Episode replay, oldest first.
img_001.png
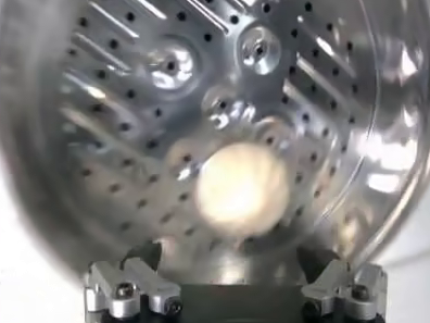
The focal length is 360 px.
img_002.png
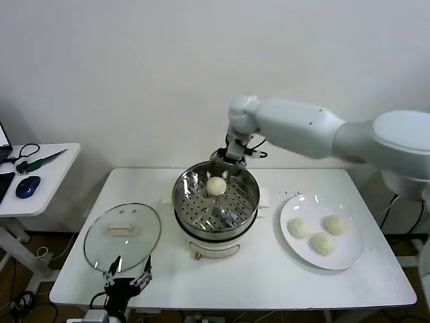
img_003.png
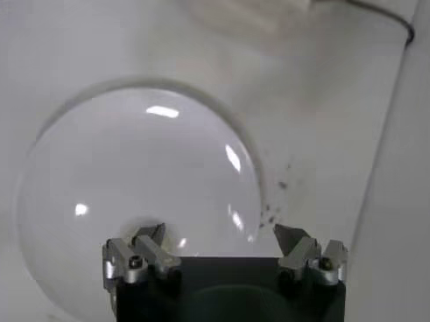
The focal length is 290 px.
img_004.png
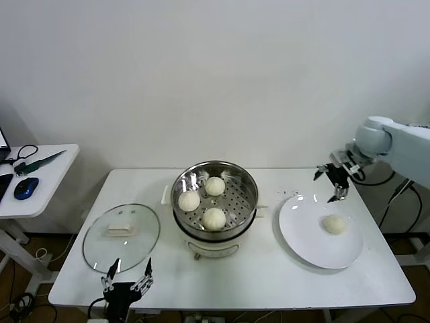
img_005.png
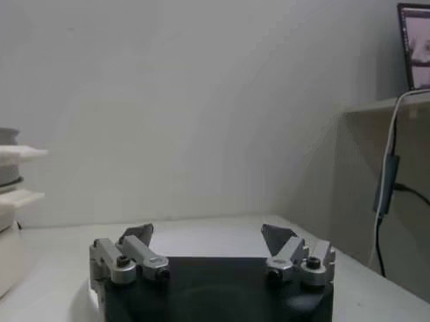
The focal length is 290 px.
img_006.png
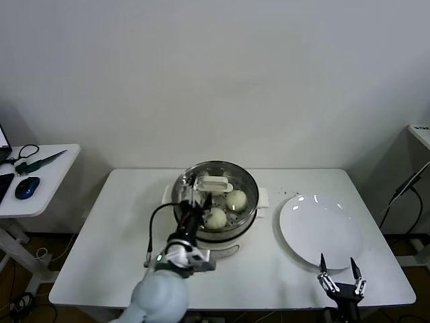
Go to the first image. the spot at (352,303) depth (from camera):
14.5cm
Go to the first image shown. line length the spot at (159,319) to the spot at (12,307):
41.4cm
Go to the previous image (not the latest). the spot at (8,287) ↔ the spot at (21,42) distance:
54.0cm
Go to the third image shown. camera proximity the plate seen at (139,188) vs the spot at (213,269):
the spot at (213,269)
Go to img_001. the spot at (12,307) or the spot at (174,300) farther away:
the spot at (12,307)
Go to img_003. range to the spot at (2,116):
34.9cm
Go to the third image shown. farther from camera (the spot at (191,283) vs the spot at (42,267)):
the spot at (42,267)
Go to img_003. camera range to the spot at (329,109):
46.2cm
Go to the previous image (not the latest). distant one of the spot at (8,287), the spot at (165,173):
the spot at (165,173)
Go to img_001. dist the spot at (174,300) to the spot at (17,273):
39.2cm
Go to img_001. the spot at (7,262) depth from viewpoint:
43.8cm
